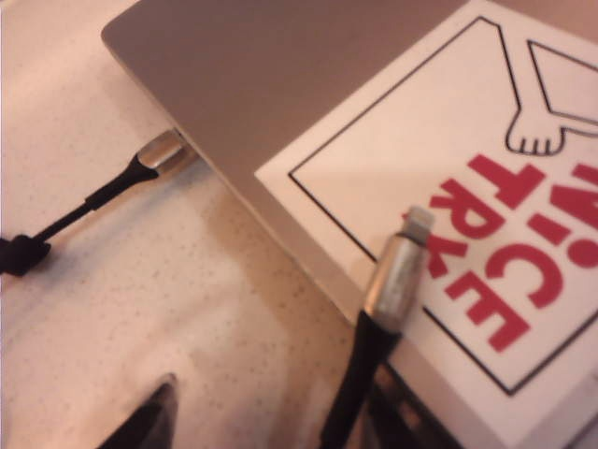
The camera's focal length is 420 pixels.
Operator: Report the distance the laptop at pixel [272, 84] lies ahead of the fingertips along the gripper's heading. I need it in cm.
Robot: 8.4
Operator: in gripper-cam coordinates, is the laptop at pixel [272, 84] an up move or a down move?
Robot: up
